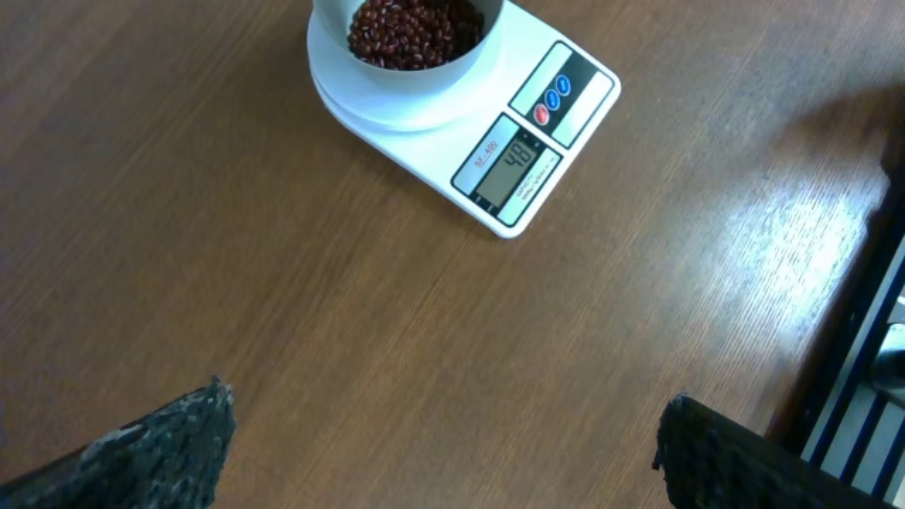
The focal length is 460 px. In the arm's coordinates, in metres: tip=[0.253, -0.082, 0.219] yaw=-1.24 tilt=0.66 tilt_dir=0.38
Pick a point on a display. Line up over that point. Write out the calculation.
Display: at (516, 160)
Where the gripper would land: (465, 370)
Error right in the picture ~ 0.037 m
Error up in the picture ~ 0.148 m
Picture right, in the arm's axes = (cos(yaw), sin(yaw)) = (cos(-1.24), sin(-1.24)) = (0.325, -0.946)
Picture up, in the arm's axes = (-sin(yaw), cos(yaw)) = (0.946, 0.325)
Move = error right * picture right + error up * picture up = 0.037 * (0.325, -0.946) + 0.148 * (0.946, 0.325) = (0.152, 0.013) m
Goal = tip + move = (0.253, -0.082) + (0.152, 0.013) = (0.405, -0.069) m
Distance to move = sqrt(0.152**2 + 0.013**2) = 0.153 m
Already lined up (within 0.02 m)? 0.153 >= 0.02, so no
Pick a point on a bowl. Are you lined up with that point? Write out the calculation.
Bowl: at (441, 78)
Where the gripper would land: (465, 370)
Error right in the picture ~ -0.014 m
Error up in the picture ~ 0.180 m
Picture right, in the arm's axes = (cos(yaw), sin(yaw)) = (cos(-1.24), sin(-1.24)) = (0.325, -0.946)
Picture up, in the arm's axes = (-sin(yaw), cos(yaw)) = (0.946, 0.325)
Move = error right * picture right + error up * picture up = -0.014 * (0.325, -0.946) + 0.180 * (0.946, 0.325) = (0.166, 0.072) m
Goal = tip + move = (0.253, -0.082) + (0.166, 0.072) = (0.419, -0.010) m
Distance to move = sqrt(0.166**2 + 0.072**2) = 0.181 m
Lined up (within 0.02 m)? 0.181 >= 0.02, so no
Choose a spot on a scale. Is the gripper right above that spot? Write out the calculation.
Scale: at (488, 136)
Where the gripper would land: (465, 370)
Error right in the picture ~ 0.016 m
Error up in the picture ~ 0.165 m
Picture right, in the arm's axes = (cos(yaw), sin(yaw)) = (cos(-1.24), sin(-1.24)) = (0.325, -0.946)
Picture up, in the arm's axes = (-sin(yaw), cos(yaw)) = (0.946, 0.325)
Move = error right * picture right + error up * picture up = 0.016 * (0.325, -0.946) + 0.165 * (0.946, 0.325) = (0.161, 0.038) m
Goal = tip + move = (0.253, -0.082) + (0.161, 0.038) = (0.414, -0.044) m
Distance to move = sqrt(0.161**2 + 0.038**2) = 0.165 m
Lined up (within 0.02 m)? 0.165 >= 0.02, so no
